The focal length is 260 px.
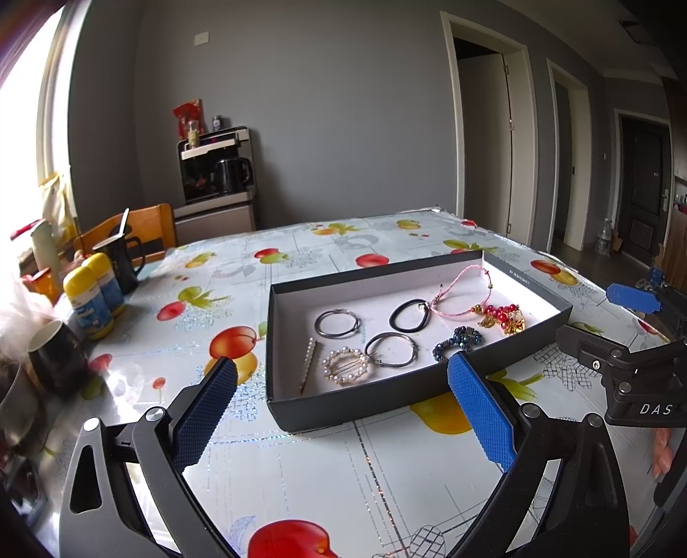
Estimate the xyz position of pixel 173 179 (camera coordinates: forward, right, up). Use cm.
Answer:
(119.0, -96.6, 59.2)

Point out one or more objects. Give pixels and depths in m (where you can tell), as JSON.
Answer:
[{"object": "pink cord bracelet", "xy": [461, 292]}, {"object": "wooden chair", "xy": [141, 232]}, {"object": "black mug", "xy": [120, 262], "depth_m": 0.392}, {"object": "pearl ring clip", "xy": [345, 366]}, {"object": "shallow dark box", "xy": [343, 406], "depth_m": 0.166}, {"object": "pearl bar clip", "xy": [308, 365], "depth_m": 0.229}]

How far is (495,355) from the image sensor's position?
0.606 ft

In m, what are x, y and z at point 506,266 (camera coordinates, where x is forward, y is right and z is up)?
(0.299, 0.212, 0.022)

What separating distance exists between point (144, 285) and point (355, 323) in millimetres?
459

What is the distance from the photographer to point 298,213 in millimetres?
1464

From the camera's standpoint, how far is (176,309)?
346mm

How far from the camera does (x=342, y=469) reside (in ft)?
0.472

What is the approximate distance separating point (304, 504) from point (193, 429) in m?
0.107

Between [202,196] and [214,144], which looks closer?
[214,144]

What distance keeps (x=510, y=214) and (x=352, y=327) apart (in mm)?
2511

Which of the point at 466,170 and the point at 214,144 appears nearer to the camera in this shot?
the point at 214,144

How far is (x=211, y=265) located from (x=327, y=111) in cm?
119.7

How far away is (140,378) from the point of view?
0.216m

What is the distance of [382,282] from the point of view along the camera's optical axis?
1.071ft

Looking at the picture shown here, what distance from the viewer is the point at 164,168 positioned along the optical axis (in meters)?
1.141

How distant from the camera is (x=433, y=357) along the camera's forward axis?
0.737 ft

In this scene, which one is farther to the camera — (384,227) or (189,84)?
(189,84)
